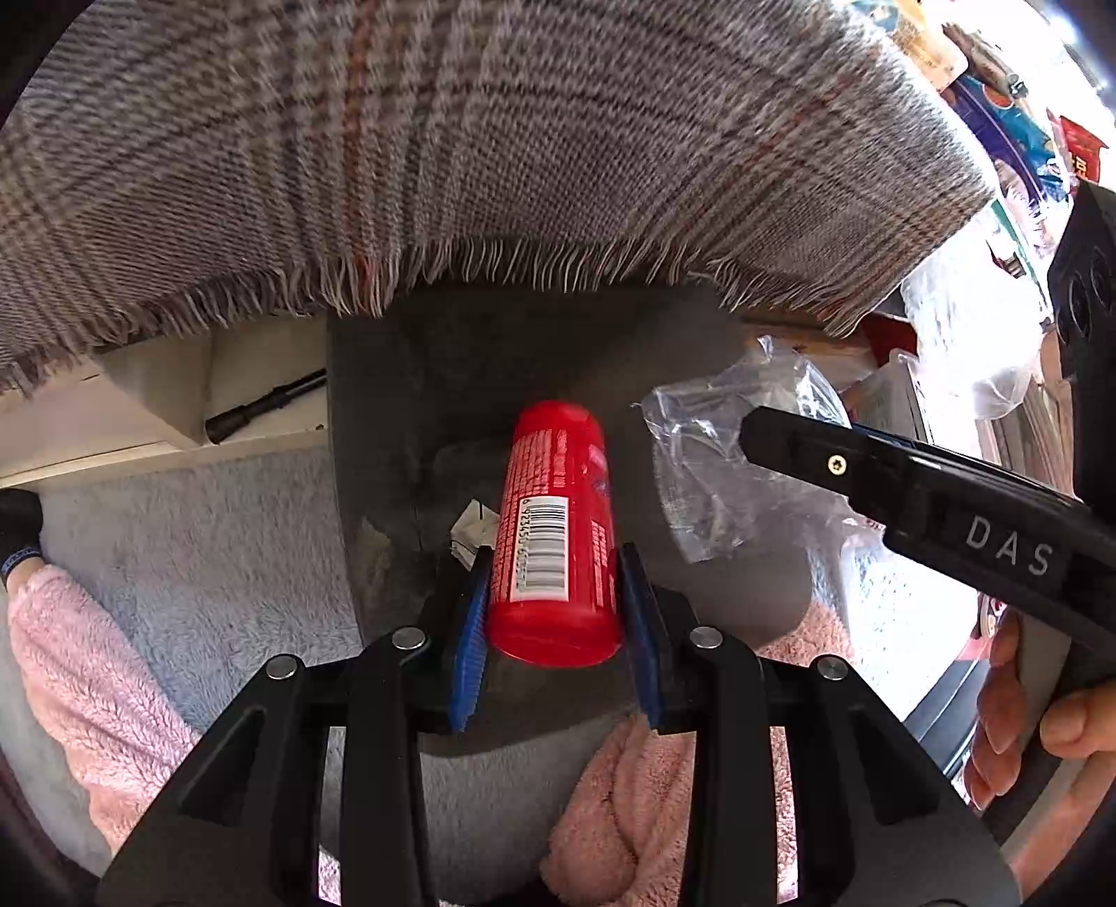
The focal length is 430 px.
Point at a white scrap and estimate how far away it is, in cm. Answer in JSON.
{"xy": [475, 526], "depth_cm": 14.3}
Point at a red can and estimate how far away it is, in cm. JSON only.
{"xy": [554, 530], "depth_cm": 10.8}
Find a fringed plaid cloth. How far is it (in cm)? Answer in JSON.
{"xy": [487, 153], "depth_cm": 9.5}
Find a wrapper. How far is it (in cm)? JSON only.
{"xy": [725, 453], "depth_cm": 14.8}
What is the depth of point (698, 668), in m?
0.070
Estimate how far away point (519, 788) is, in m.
0.302
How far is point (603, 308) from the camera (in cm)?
17.8
